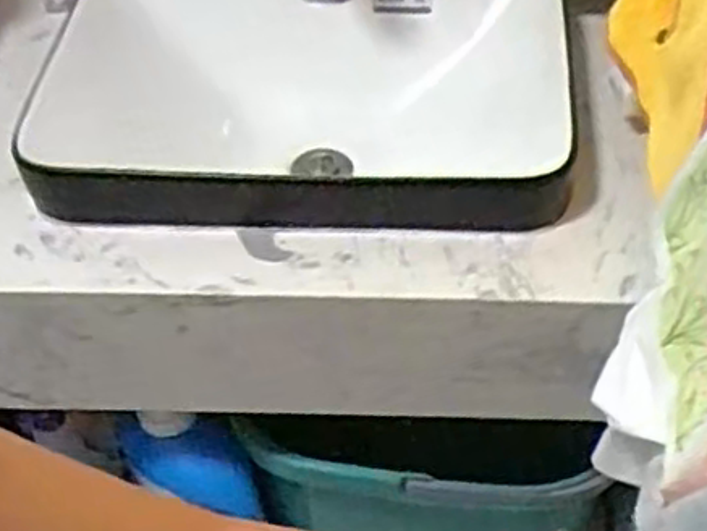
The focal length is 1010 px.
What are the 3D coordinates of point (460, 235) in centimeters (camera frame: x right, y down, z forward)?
(8.5, -2.2, 79.9)

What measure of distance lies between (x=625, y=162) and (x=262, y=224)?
0.305 meters

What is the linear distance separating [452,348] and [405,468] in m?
0.193

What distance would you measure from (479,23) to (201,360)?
39.9 centimetres

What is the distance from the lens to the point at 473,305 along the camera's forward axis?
0.770 m

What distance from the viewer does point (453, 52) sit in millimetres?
948

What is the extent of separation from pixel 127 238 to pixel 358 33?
0.304m

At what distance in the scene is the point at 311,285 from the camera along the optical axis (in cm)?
77.3

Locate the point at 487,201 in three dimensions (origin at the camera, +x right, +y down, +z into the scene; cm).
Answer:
(10.5, -4.7, 78.7)

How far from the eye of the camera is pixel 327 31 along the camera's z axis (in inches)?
37.21

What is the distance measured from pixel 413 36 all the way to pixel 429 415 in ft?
1.141

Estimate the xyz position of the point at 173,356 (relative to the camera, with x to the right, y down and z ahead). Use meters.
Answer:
(-0.142, 0.075, 0.813)

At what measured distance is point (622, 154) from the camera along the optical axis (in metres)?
0.850

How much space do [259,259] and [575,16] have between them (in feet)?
1.233

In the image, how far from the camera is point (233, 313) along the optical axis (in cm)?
77.9

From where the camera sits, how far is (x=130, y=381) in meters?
0.828

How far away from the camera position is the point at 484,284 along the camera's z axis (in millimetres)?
769

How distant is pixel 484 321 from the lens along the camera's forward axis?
78.1 centimetres
